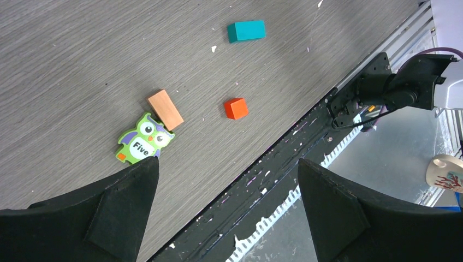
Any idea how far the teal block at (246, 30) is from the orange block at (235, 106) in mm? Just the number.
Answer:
110
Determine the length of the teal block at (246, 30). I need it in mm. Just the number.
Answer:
54
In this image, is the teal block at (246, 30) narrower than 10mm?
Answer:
No.
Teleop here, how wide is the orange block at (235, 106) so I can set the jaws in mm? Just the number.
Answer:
33
